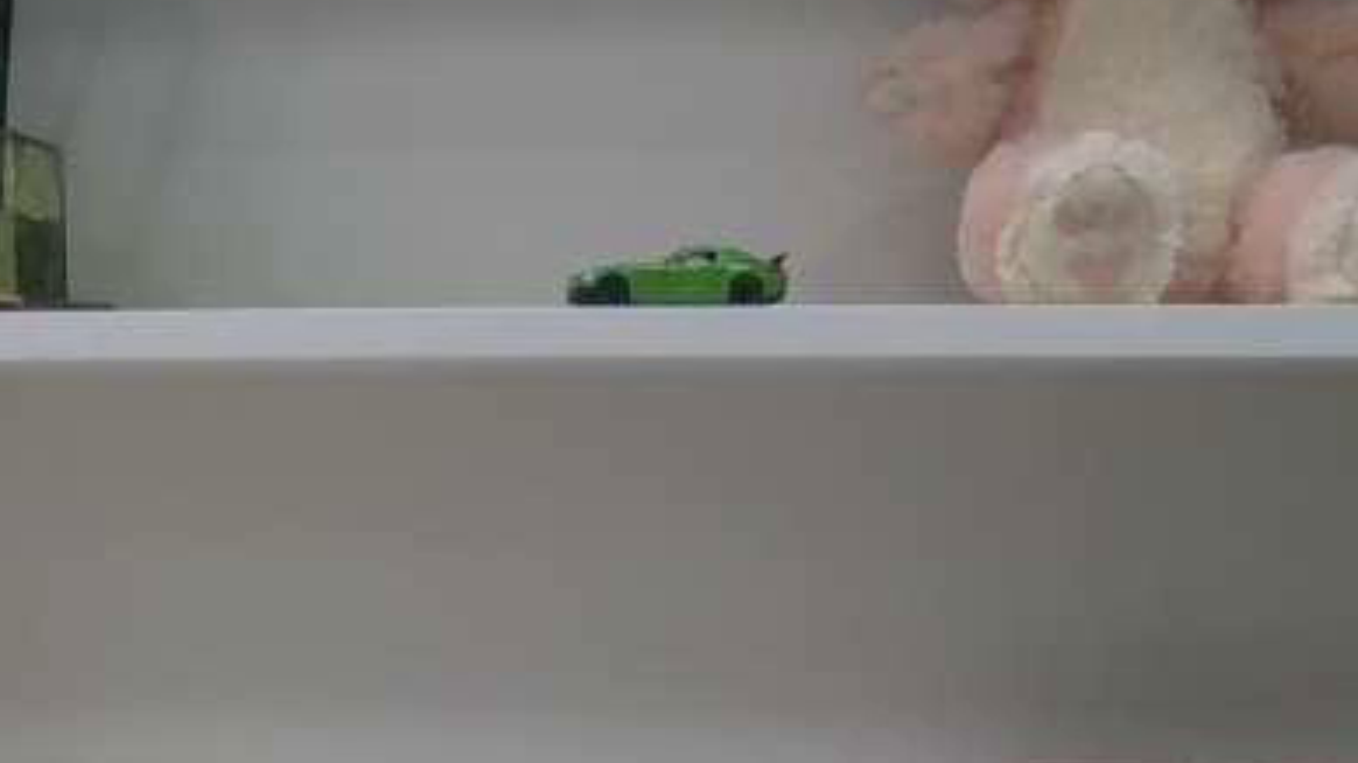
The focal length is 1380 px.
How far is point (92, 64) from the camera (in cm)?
73.1
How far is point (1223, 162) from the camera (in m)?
0.55
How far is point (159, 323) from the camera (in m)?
0.50
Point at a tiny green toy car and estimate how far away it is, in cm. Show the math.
Position in the image: (680, 271)
Endpoints: (579, 276), (785, 276)
Span in the image = 785 - 579 = 206 px
True span ~ 7.6 cm
Distance from the camera = focal length * true span / span in the image = 1380 * 7.6 / 206 = 50.9 cm
